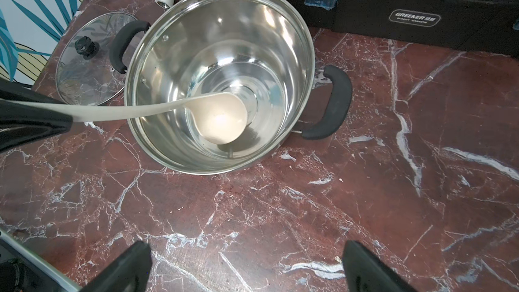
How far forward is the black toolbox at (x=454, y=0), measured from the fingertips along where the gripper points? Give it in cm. Estimated 23.0 centimetres.
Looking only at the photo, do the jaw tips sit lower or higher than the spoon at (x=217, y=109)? In the photo, the jaw tips appear lower than the spoon at (x=217, y=109).
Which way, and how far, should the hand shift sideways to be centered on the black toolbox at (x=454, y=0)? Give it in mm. About 253 millimetres right, I think.
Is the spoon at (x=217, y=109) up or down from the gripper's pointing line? It's down in the gripper's frame.
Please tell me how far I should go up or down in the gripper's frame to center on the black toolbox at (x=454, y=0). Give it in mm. The gripper should go 111 millimetres up.
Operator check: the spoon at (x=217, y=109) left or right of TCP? Left, no doubt.
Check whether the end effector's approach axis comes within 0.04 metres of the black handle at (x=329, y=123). No
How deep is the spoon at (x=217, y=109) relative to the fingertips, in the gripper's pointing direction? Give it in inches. About 9.1 inches along the axis.
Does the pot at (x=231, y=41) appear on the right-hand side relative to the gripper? No
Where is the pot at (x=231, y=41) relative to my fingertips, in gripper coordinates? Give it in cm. It's 2.4 centimetres left, 6.3 centimetres up and 32.2 centimetres forward.
